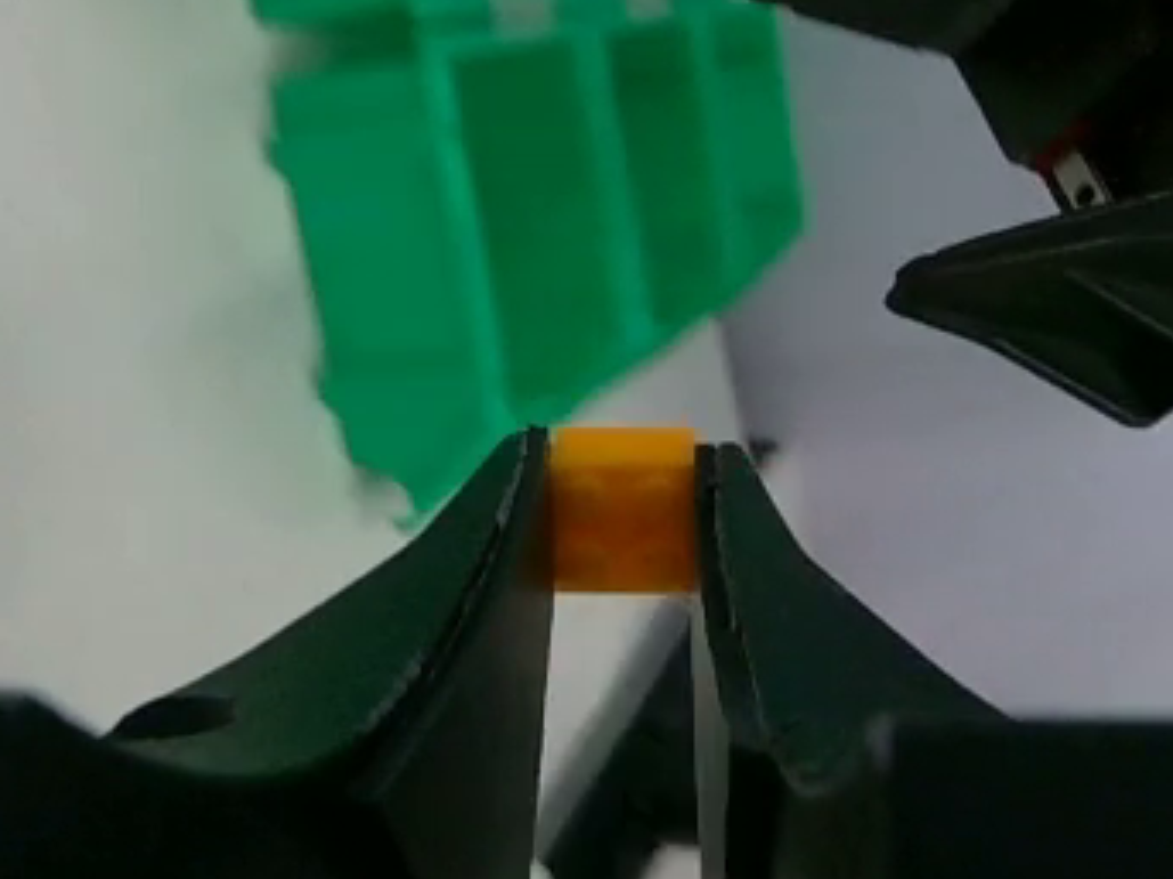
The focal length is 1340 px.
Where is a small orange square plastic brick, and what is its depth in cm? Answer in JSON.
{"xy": [624, 480], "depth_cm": 13.9}
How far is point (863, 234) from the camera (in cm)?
85.3
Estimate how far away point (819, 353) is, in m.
0.900
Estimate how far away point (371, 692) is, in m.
0.077
